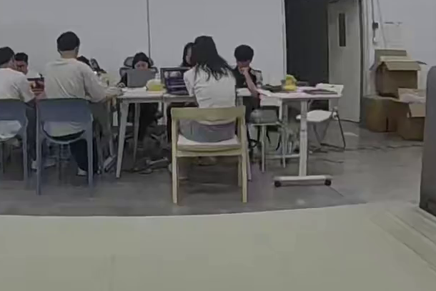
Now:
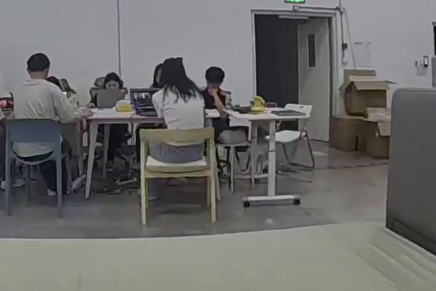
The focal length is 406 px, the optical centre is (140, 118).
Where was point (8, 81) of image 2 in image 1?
[38, 62]
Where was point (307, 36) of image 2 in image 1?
[338, 15]
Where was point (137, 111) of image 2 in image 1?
[168, 90]
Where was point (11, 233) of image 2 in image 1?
[42, 212]
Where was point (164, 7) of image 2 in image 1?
out of view
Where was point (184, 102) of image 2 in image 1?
[216, 80]
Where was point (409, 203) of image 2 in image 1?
out of view
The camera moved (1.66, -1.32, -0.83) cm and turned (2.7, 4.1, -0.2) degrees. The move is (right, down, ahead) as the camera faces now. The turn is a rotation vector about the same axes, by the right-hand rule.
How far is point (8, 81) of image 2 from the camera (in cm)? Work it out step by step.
Match in image 1: (38, 62)
Lens distortion: too large to triangulate
Depth ≈ 601.4 cm
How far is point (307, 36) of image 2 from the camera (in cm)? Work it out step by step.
Match in image 1: (338, 15)
Lens distortion: too large to triangulate
Depth ≈ 671.8 cm
